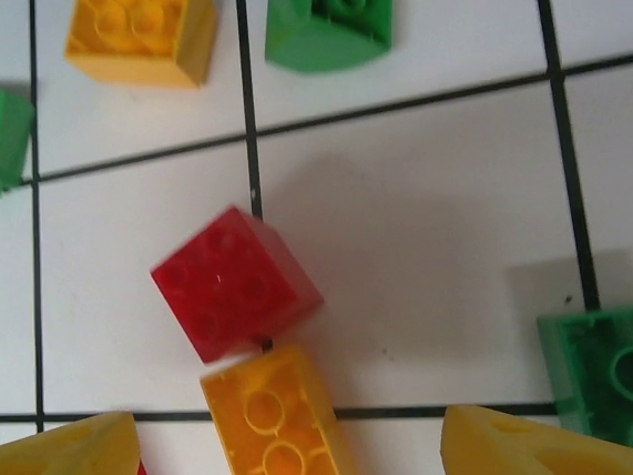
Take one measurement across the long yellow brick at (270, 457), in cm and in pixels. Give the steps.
Actual size ≈ 3.5 cm
Edges: (230, 472), (340, 433)
Size in pixels = √((340 − 230)² + (472 − 433)²) = 117 px
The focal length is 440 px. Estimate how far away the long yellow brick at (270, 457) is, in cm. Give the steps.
Depth = focal length × actual size / size in pixels = 440 × 3.5 / 117 = 13.2 cm
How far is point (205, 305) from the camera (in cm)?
12.0
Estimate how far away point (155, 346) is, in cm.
16.5
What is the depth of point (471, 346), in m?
0.134
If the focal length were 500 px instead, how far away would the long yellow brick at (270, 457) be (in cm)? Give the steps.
Depth = focal length × actual size / size in pixels = 500 × 3.5 / 117 = 15.0 cm
